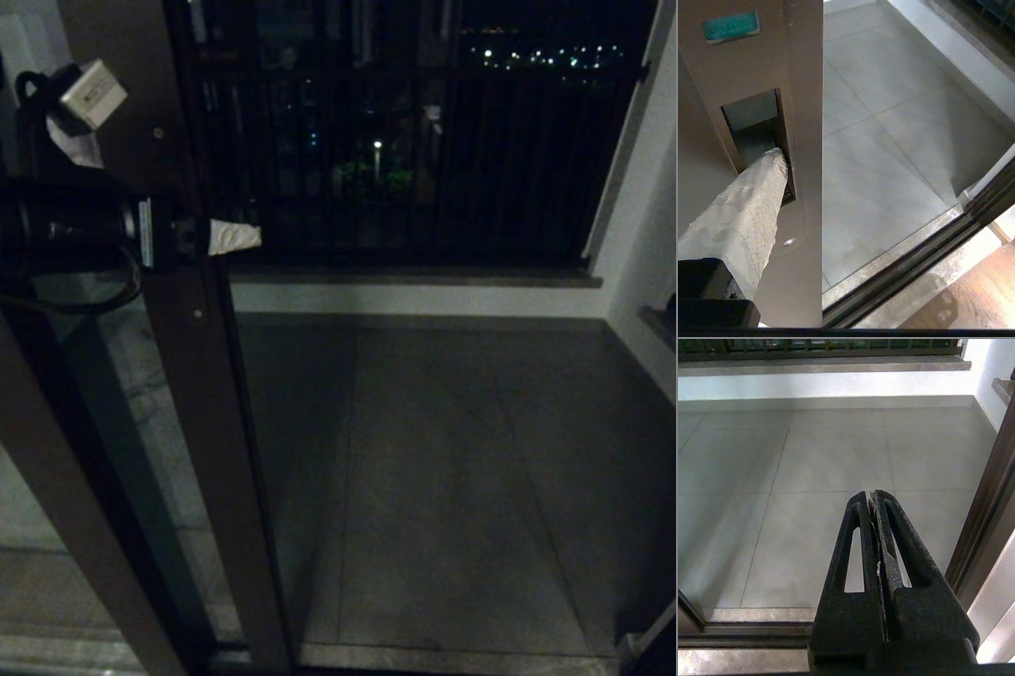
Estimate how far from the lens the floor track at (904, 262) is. Approximately 118 cm
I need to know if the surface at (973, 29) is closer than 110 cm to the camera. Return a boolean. False
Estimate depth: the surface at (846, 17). Approximately 195 cm
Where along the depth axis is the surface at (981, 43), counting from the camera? Approximately 153 cm
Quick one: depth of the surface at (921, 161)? Approximately 146 cm
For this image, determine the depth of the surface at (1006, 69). Approximately 146 cm
